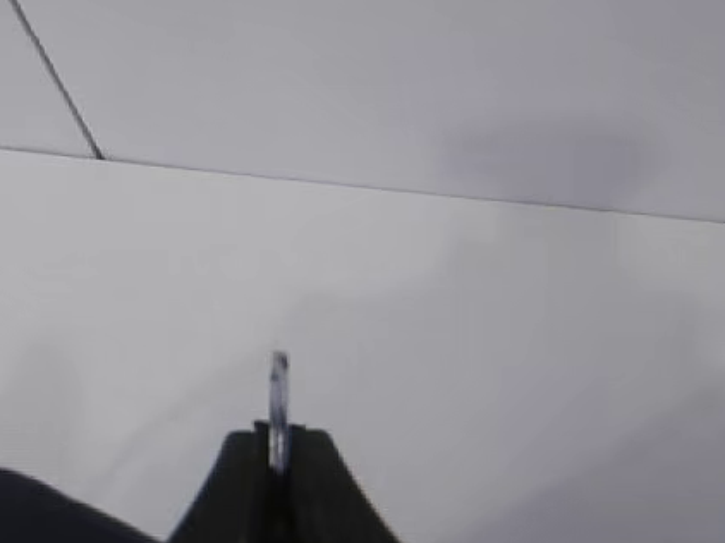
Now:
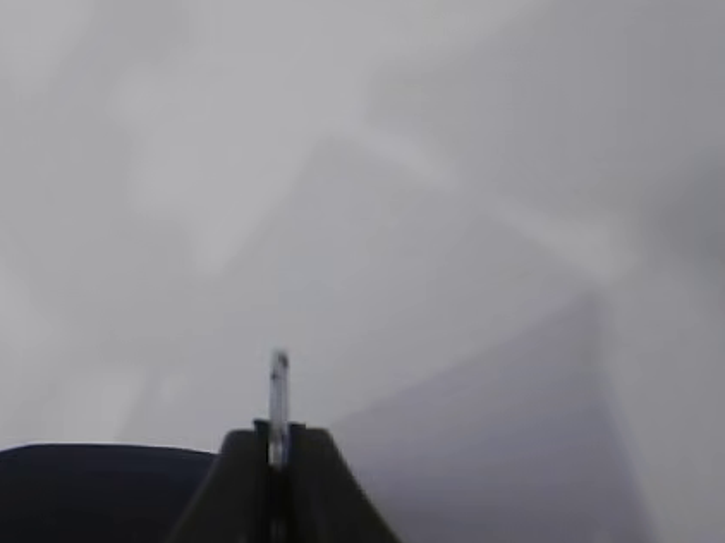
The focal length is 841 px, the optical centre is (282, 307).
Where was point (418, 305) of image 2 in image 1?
hidden
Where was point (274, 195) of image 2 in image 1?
[230, 401]
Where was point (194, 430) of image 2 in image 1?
out of view
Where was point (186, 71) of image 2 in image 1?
[164, 279]
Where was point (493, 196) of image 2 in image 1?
[430, 432]
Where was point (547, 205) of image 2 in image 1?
[476, 447]
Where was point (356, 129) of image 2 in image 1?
[313, 354]
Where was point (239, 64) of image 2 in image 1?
[214, 281]
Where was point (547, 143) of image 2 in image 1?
[479, 392]
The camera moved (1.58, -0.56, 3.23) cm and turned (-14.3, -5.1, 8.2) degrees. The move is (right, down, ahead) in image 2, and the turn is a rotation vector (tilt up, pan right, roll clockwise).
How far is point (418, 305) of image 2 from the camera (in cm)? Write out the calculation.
In image 1: hidden, so can't triangulate
Estimated depth ~ 35.9 cm
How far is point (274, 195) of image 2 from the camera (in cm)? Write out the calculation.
In image 1: (230, 401)
Lens distortion: small
Without the rotation = (230, 401) rotated by (14.3, 5.1, -8.2) degrees = (304, 192)
Disparity in x = 304 - 274 = 30 px
Pixels from centre = 304 - 282 = 22 px
Depth = (focal length * move right - pixels from centre * move ahead) / disparity = (841 * 1.58 - 22 * 3.23) / 30 = (1328.78 - 71.06) / 30 = 1257.72 / 30 = 41.9 cm
